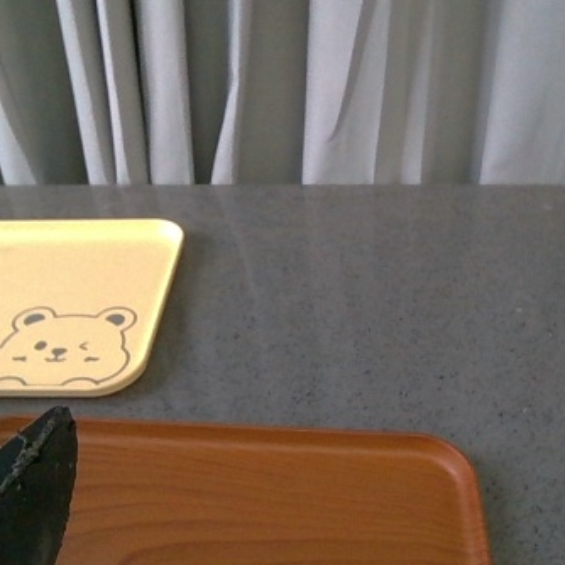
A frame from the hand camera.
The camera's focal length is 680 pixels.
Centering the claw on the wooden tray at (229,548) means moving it 4.5 cm left and 22.7 cm down.
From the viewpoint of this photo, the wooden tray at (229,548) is 34.9 cm away.
